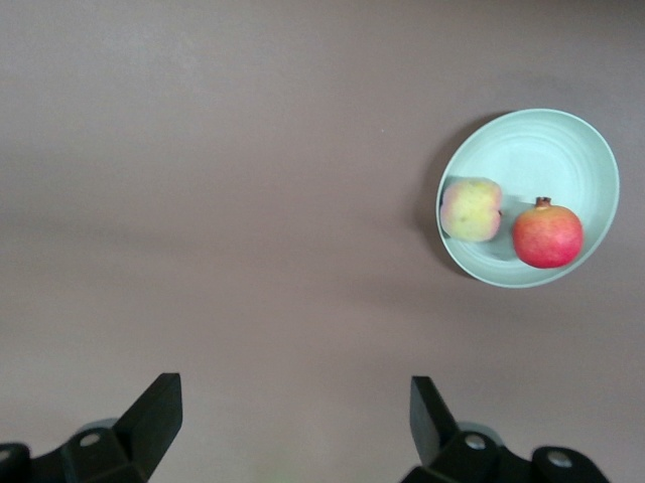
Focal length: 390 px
[INFO] the red fruit near (547, 231) side relative to gripper (left/right): right
[INFO] the red fruit near (547, 231) approach depth from the fingertips: 10.7 in
[INFO] up/down move to align with the red fruit near (547, 231) (tool frame): 1.6 in up
